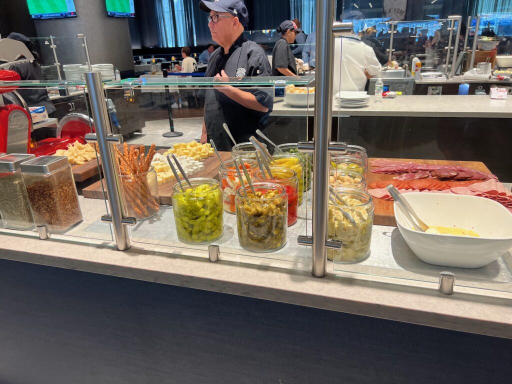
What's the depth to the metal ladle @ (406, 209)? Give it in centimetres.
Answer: About 123.6cm
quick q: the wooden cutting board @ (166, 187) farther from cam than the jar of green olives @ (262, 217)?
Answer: Yes
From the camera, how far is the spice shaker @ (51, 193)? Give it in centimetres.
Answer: About 134.6cm
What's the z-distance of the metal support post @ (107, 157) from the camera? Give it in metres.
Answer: About 1.224m
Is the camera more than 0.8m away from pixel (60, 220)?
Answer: Yes
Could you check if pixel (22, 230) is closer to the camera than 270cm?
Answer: Yes
